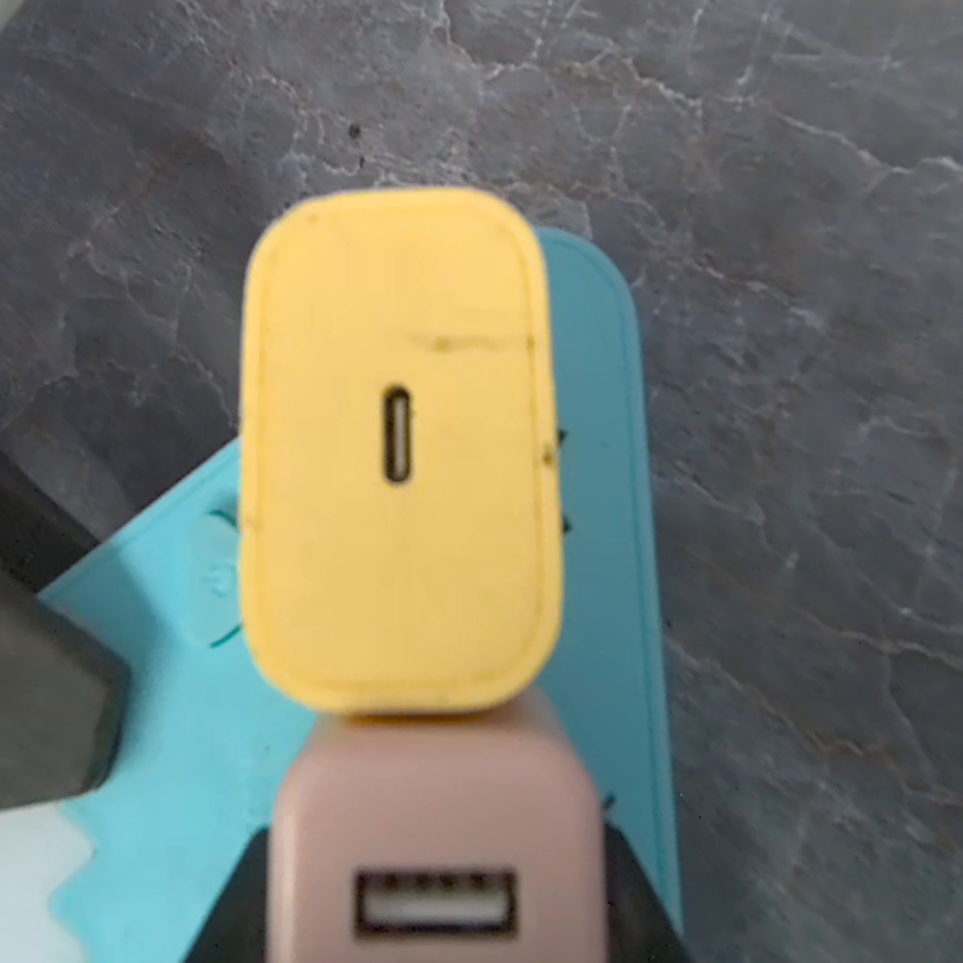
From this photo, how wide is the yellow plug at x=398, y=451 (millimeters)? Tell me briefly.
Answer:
The breadth of the yellow plug at x=398, y=451 is about 26 millimeters.
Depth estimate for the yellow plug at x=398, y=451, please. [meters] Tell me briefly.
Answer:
The z-distance from the camera to the yellow plug at x=398, y=451 is 0.073 meters.
